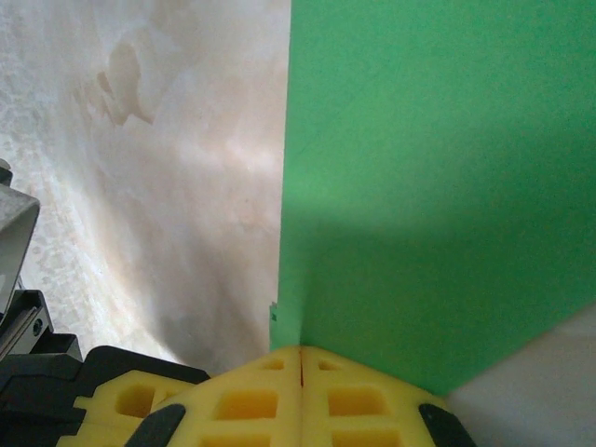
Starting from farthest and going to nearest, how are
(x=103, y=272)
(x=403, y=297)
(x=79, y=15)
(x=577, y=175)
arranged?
(x=103, y=272), (x=79, y=15), (x=403, y=297), (x=577, y=175)

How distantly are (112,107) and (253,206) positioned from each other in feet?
0.29

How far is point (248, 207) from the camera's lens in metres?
0.10

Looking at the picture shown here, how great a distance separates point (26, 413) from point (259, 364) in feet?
0.20

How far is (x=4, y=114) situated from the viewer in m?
0.31

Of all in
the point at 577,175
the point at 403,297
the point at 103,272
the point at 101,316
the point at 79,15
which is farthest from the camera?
the point at 101,316

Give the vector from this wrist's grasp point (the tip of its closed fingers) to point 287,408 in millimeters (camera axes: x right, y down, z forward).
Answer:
(-3, -4, -31)

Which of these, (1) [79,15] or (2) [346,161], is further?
(1) [79,15]

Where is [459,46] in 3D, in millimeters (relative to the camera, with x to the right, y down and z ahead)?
(22, -25, 50)

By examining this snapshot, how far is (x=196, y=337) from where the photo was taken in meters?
0.14

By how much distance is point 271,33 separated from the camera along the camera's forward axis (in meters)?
0.07

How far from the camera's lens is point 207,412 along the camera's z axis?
0.06m

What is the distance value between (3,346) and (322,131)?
0.387 feet

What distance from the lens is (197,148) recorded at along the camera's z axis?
0.349 ft

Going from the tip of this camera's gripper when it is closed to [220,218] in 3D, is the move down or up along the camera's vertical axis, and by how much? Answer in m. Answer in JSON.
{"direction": "up", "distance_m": 0.038}

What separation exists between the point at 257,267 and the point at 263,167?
0.094ft

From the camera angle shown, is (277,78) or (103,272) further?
(103,272)

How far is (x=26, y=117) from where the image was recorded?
0.25m

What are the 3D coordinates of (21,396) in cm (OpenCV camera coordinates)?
(-7.1, 4.3, 9.3)

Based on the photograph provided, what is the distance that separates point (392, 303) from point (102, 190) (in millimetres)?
159

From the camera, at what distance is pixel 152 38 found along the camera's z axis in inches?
4.26

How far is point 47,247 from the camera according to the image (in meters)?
0.33

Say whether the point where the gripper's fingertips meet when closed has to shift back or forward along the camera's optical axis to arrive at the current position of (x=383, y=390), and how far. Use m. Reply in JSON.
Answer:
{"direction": "back", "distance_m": 0.024}

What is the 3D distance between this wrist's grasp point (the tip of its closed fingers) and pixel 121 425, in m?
0.05

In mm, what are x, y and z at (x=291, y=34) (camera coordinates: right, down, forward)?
(-1, -37, 70)

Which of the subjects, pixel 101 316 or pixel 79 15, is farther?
pixel 101 316

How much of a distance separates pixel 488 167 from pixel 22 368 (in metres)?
0.12
